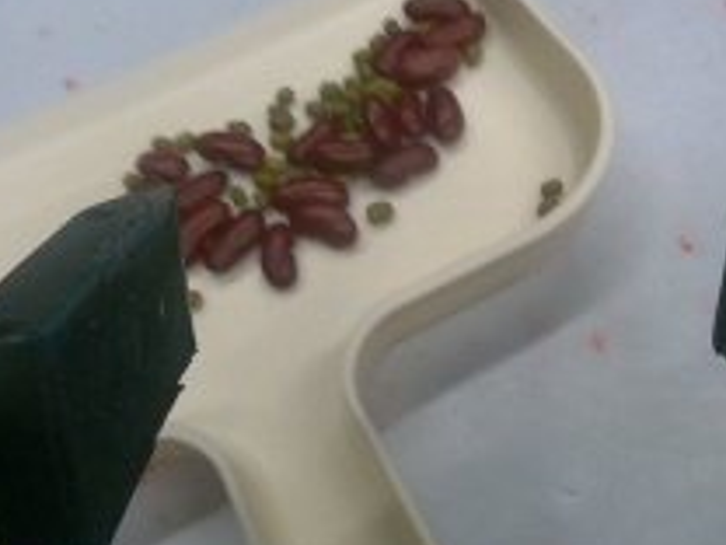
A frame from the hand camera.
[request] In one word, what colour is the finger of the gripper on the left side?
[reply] Green
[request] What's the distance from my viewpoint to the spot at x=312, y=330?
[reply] 0.156 meters
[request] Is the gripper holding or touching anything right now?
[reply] It isn't clearly holding anything, though its left finger is over the tray, right next to some of the contents.
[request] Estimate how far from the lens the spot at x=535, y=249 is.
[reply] 0.150 meters
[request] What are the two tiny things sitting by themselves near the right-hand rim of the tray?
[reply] Small green beans, probably mung beans
